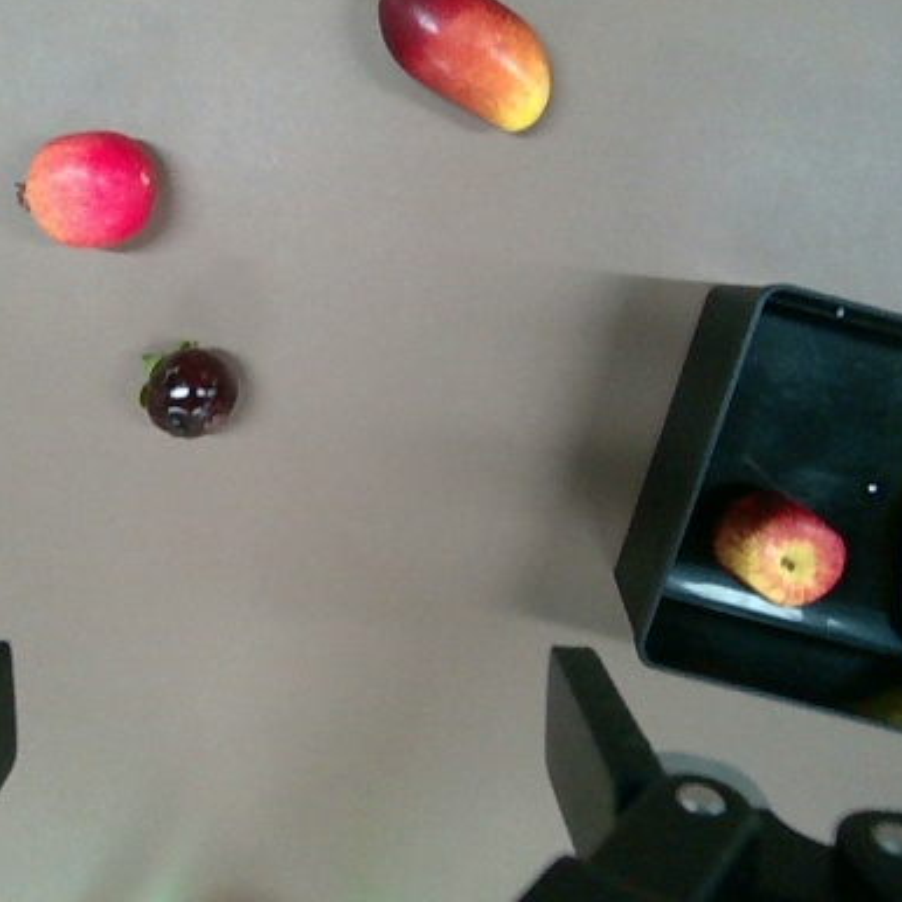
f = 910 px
Question: Distance from the end of the fingers to the box at (678, 482), please. Give it in mm.
Answer: About 444mm.

